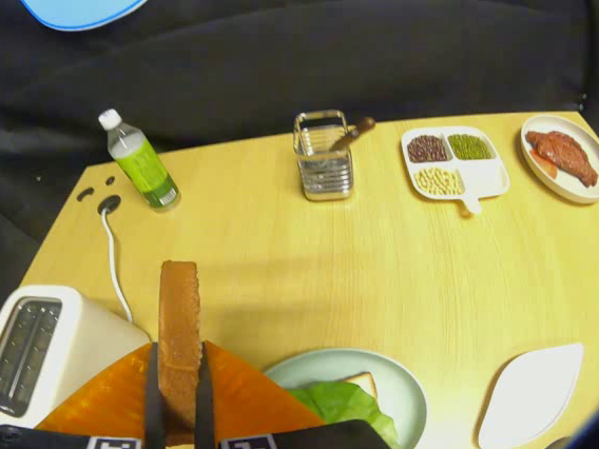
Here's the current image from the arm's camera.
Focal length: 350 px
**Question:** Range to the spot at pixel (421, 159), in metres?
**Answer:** around 0.512 metres

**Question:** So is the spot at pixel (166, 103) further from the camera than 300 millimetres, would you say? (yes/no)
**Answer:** yes

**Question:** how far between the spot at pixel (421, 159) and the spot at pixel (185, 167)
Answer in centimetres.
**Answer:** around 43.7 centimetres

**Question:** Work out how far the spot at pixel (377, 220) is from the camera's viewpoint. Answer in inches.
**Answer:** around 18.9 inches

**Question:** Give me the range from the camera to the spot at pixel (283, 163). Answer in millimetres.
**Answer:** around 593 millimetres

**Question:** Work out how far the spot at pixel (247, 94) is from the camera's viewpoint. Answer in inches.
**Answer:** around 23.6 inches

